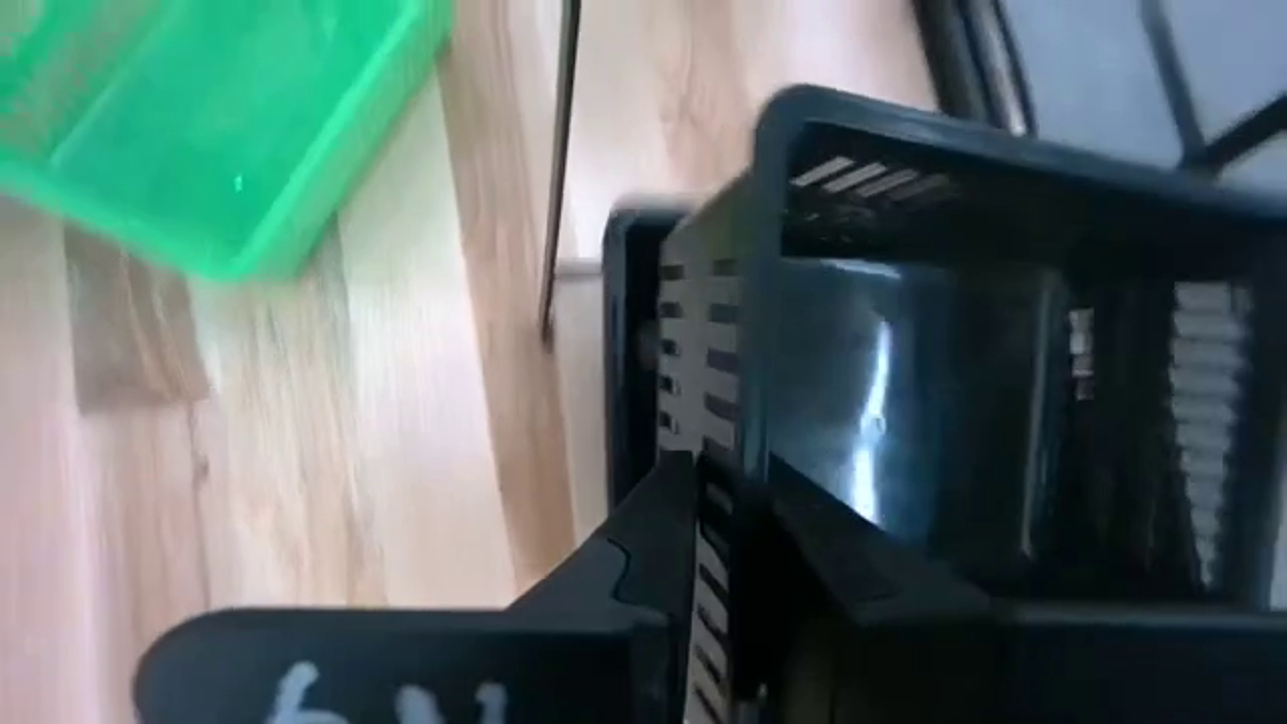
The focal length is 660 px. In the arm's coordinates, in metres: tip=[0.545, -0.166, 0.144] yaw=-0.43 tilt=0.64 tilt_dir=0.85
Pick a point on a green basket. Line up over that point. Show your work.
Green basket: pixel (198, 111)
Spot straight below the gripper: (598, 505)
Offset right in the picture ≈ -0.152 m
Offset up in the picture ≈ 0.140 m
Picture right, in the arm's axes = (cos(yaw), sin(yaw)) = (cos(-0.43), sin(-0.43)) = (0.909, -0.417)
Picture up, in the arm's axes = (-sin(yaw), cos(yaw)) = (0.417, 0.909)
Move = offset right × picture right + offset up × picture up = -0.152 × (0.909, -0.417) + 0.140 × (0.417, 0.909) = (-0.080, 0.191) m
Goal = tip + move = (0.545, -0.166) + (-0.080, 0.191) = (0.465, 0.025) m
Distance to move = √((-0.080)² + 0.191²) = 0.207 m
Lined up already (within 0.02 m)? 0.207 ≥ 0.02, so no
